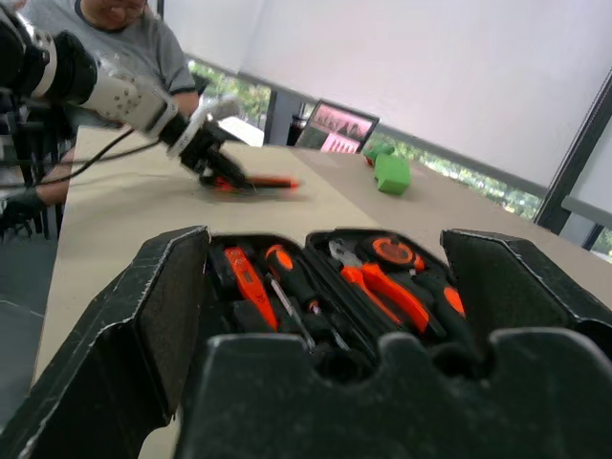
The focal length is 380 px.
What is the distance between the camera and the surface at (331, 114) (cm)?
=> 115.1
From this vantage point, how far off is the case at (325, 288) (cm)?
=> 32.2
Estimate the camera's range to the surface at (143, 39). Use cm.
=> 108.7
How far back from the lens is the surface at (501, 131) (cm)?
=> 87.5
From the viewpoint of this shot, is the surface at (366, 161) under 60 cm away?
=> No
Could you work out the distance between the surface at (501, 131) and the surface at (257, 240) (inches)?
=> 29.7
